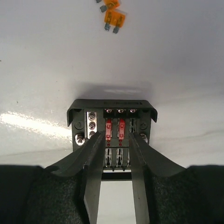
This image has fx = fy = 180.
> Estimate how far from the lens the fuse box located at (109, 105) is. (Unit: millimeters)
approx. 188mm
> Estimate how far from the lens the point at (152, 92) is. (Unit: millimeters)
approx. 206mm
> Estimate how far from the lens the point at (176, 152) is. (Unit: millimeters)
approx. 233mm
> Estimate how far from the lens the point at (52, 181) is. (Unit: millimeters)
approx. 44mm
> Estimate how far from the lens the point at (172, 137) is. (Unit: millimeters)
approx. 225mm
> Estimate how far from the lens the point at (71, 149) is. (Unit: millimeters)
approx. 226mm
